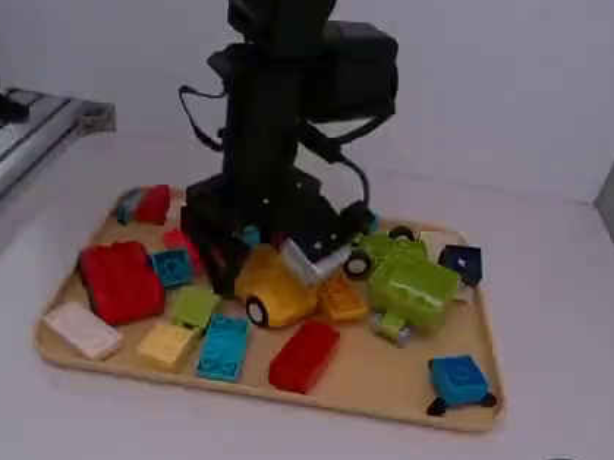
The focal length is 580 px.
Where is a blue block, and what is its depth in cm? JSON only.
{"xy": [226, 336], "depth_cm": 46.1}
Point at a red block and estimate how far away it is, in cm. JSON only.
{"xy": [305, 358], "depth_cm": 44.6}
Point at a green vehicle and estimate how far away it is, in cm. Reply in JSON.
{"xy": [412, 289], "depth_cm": 49.6}
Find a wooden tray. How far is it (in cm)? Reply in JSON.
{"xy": [377, 380], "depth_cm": 46.3}
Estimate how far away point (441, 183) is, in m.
0.726
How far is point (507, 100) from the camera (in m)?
0.660
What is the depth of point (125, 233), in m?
0.591
